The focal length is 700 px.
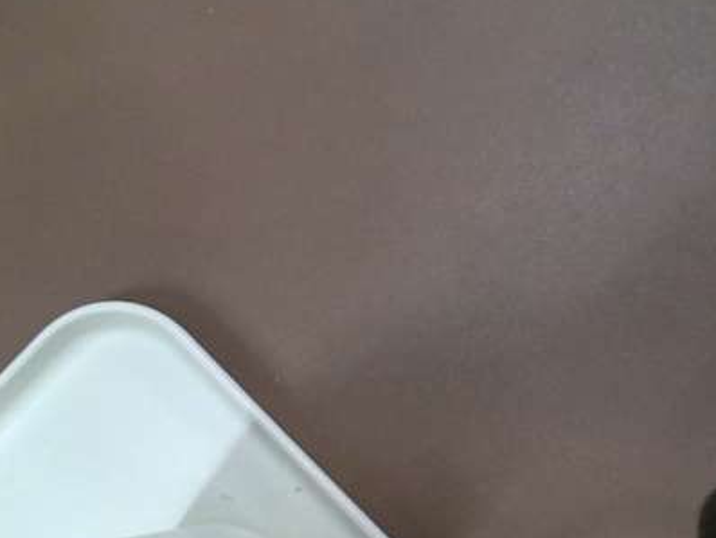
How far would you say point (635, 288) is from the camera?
0.719ft

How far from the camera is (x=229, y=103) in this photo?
0.25m

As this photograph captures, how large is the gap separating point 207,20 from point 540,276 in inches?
5.73

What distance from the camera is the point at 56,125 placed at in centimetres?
25.7

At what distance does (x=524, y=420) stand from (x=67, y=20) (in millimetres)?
211

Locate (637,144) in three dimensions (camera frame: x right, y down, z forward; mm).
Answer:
(93, -41, 226)

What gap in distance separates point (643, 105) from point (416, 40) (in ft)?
0.26

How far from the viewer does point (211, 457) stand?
0.23m

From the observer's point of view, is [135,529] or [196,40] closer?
[135,529]

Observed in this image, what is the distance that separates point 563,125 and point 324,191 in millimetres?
83

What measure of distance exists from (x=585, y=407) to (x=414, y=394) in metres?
0.06

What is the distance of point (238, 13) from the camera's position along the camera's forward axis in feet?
0.83

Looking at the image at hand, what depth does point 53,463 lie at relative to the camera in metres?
0.23

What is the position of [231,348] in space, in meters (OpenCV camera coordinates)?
(-0.042, 0.027, 0.236)

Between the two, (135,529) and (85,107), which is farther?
(85,107)

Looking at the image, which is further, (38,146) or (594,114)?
(38,146)

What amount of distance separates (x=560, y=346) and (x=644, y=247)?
4.3 cm

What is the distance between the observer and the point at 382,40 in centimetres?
24.5

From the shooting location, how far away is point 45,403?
0.24 m

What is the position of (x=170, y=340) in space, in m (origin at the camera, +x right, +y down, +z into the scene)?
(-0.061, 0.024, 0.232)

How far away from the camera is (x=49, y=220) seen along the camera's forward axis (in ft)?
0.83
